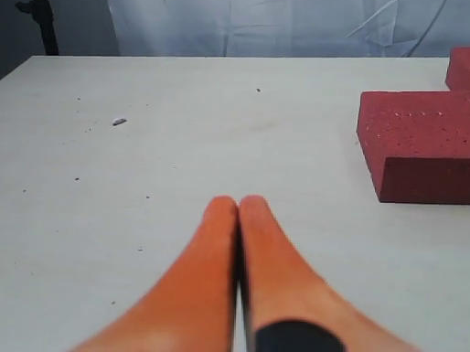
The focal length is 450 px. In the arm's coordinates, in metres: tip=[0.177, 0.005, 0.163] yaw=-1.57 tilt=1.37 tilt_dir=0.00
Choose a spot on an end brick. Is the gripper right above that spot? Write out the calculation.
End brick: pixel (444, 143)
Where the gripper would land: below the picture
Error right in the picture ≈ 0.179 m
Error up in the picture ≈ 0.229 m
Picture right, in the arm's axes = (cos(yaw), sin(yaw)) = (cos(-1.57), sin(-1.57)) = (0.001, -1.000)
Picture up, in the arm's axes = (-sin(yaw), cos(yaw)) = (1.000, 0.001)
Move = error right × picture right + error up × picture up = 0.179 × (0.001, -1.000) + 0.229 × (1.000, 0.001) = (0.229, -0.179) m
New position = tip + move = (0.177, 0.005) + (0.229, -0.179) = (0.406, -0.174) m
Distance to move = √(0.229² + (-0.179)²) = 0.291 m
Lined up (within 0.02 m)? 0.291 ≥ 0.02, so no
